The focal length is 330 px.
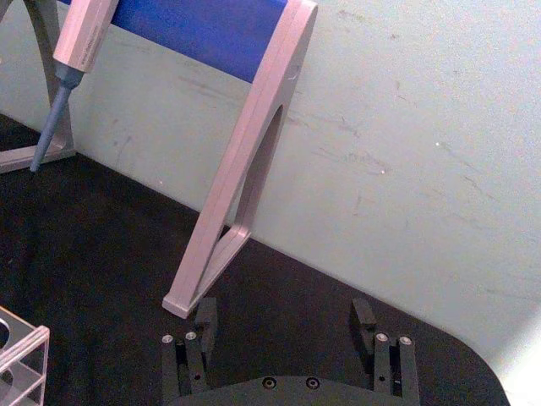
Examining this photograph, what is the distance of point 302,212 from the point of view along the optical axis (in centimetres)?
42.7

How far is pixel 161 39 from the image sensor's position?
0.899 ft

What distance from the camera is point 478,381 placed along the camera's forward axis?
1.190 ft

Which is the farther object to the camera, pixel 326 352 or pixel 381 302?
pixel 381 302

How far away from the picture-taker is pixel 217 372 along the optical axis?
0.27 meters

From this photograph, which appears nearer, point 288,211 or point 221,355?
point 221,355

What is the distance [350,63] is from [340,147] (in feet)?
0.30

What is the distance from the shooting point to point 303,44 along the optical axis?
262 mm

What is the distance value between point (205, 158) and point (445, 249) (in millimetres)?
320

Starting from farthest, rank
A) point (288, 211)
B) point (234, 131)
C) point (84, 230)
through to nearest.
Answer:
point (288, 211) > point (84, 230) > point (234, 131)

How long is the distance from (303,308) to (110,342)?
7.68 inches

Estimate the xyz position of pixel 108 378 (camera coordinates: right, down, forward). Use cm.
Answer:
(-11.3, 12.4, 23.3)

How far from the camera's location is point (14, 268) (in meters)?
0.28

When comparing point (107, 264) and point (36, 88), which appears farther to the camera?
point (36, 88)

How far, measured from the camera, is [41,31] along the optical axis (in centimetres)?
36.2

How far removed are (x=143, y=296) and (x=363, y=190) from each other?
26.6cm

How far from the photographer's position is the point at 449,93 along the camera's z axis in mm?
339

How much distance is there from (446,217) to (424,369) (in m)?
0.17

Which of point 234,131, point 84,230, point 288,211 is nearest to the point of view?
point 234,131

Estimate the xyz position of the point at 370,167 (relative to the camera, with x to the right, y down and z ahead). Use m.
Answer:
(0.118, -0.041, 0.386)

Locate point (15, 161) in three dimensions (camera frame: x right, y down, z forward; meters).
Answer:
(-0.303, -0.050, 0.395)

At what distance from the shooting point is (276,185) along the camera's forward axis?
0.42m

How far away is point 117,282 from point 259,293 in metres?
0.14
